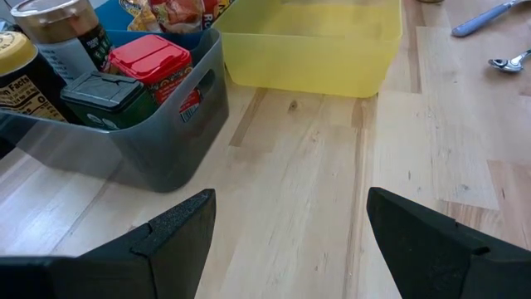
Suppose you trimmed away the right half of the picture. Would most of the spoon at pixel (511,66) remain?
No
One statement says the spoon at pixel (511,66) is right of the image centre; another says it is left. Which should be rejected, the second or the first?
The second
